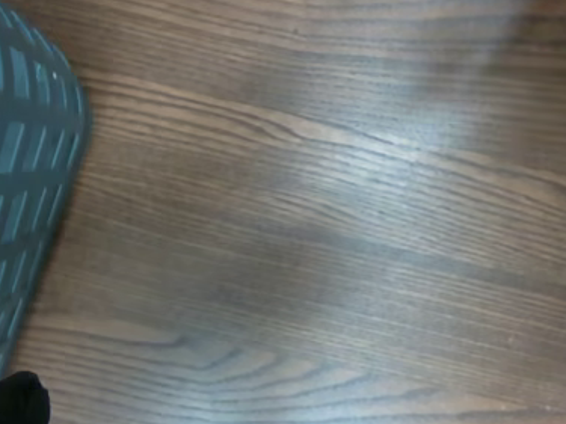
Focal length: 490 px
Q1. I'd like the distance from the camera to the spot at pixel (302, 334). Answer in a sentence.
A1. The spot at pixel (302, 334) has a depth from the camera of 0.34 m.

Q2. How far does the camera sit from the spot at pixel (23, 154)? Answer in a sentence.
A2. From where the picture was taken, the spot at pixel (23, 154) is about 0.23 m away.

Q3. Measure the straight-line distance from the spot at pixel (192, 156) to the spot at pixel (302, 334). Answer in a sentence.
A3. The distance separating the spot at pixel (192, 156) and the spot at pixel (302, 334) is roughly 0.14 m.

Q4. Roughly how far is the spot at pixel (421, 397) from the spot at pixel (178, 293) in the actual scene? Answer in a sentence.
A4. As the crow flies, the spot at pixel (421, 397) to the spot at pixel (178, 293) is 0.19 m.

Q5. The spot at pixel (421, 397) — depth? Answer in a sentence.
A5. In this image, the depth of the spot at pixel (421, 397) is roughly 0.34 m.

